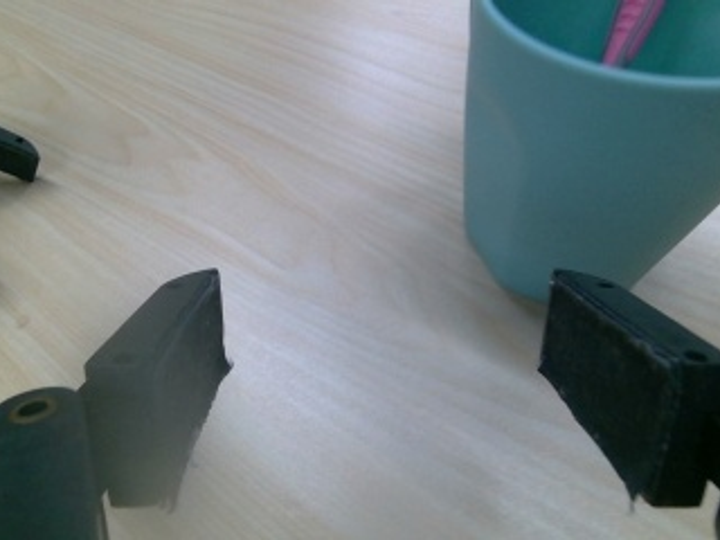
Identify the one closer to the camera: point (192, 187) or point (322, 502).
Point (322, 502).
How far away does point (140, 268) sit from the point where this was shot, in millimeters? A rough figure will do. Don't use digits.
Two hundred nine millimetres.
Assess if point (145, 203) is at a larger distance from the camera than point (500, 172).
Yep.
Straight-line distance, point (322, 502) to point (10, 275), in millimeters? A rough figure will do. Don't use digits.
One hundred seventy-two millimetres.
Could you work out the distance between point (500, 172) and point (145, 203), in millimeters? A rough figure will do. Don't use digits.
One hundred sixty-seven millimetres.
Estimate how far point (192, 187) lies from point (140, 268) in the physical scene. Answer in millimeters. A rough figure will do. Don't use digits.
Forty-nine millimetres.
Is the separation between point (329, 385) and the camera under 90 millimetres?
Nope.
